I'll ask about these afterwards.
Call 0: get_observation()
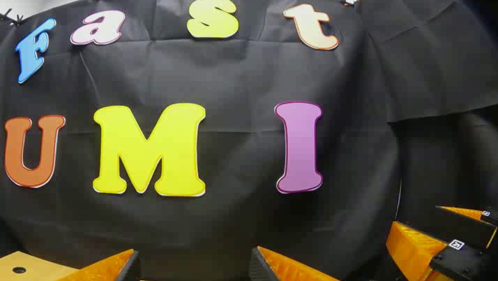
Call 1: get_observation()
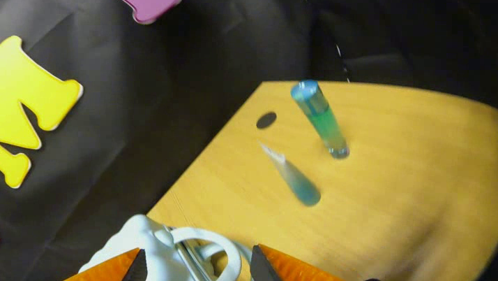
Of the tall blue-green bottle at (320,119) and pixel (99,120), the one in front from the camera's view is the tall blue-green bottle at (320,119).
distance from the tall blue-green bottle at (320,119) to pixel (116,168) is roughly 17 inches
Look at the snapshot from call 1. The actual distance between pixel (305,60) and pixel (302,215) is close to 20 inches.
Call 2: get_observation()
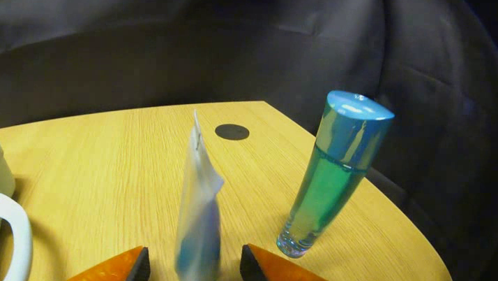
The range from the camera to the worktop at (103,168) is 8 inches.
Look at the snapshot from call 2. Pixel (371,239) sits 7 inches from the camera.
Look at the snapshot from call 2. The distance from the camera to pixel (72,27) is 9 inches.
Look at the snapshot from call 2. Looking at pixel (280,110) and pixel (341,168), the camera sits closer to pixel (341,168).
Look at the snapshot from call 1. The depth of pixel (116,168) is 17 inches.
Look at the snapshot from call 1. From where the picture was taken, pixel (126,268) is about 3 inches away.
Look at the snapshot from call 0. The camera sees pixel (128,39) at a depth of 23 inches.
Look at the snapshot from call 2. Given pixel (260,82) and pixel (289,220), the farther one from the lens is pixel (260,82).
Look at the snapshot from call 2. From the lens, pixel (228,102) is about 17 inches away.
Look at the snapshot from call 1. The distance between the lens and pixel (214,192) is 17 inches.
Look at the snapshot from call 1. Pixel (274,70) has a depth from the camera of 24 inches.
